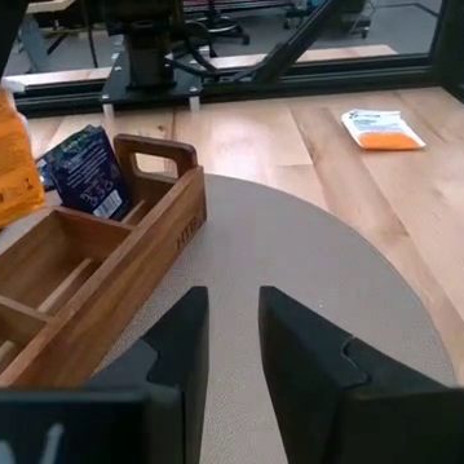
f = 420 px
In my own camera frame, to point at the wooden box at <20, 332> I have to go down.
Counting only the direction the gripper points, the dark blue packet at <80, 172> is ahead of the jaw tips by 19 cm.
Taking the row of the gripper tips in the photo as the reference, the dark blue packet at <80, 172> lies above it.
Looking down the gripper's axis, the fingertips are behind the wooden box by 10 cm.
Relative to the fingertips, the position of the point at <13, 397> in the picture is lower.
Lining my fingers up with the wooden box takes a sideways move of 11 cm left.
